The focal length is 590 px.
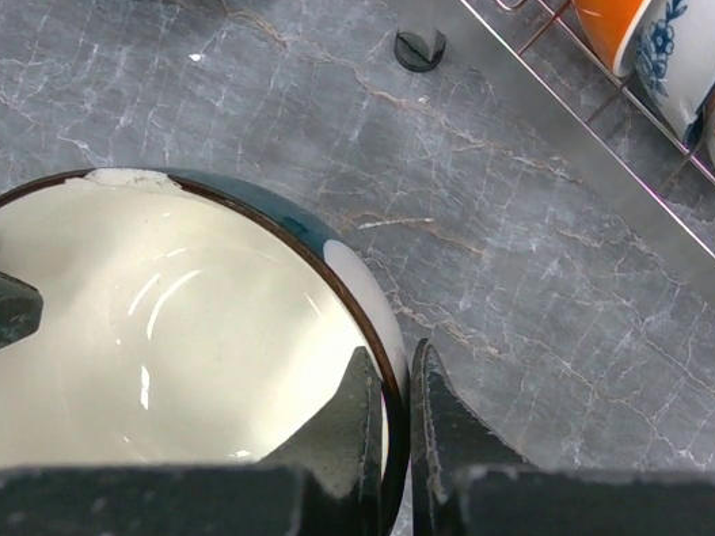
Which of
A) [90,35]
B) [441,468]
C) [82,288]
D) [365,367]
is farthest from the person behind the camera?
[90,35]

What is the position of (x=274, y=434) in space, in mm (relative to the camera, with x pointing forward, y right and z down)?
(172, -24, 49)

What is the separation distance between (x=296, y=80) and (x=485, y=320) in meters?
0.14

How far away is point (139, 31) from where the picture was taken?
0.28m

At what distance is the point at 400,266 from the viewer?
0.27 metres

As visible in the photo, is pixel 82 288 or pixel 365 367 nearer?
pixel 365 367

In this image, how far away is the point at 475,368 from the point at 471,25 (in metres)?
0.14

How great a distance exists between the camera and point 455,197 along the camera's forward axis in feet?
0.88

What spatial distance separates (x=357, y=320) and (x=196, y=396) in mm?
78

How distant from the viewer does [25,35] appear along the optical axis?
0.28m

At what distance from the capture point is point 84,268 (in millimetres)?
158

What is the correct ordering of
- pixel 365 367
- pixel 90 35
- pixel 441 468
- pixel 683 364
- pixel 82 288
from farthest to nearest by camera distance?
1. pixel 90 35
2. pixel 683 364
3. pixel 82 288
4. pixel 365 367
5. pixel 441 468

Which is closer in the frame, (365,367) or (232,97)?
(365,367)

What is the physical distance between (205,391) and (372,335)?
77 mm

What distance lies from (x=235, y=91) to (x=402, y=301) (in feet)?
0.40

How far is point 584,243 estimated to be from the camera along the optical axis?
0.26 m

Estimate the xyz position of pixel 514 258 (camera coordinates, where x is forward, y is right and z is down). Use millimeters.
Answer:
(265, 73, -4)

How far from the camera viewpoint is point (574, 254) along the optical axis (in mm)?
264

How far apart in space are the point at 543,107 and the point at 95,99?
0.20m

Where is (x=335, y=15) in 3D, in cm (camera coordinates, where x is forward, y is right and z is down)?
(27.9, -0.9, -11.7)

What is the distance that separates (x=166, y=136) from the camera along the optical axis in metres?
0.28

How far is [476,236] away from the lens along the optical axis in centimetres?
26.6

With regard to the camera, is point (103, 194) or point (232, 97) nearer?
point (103, 194)
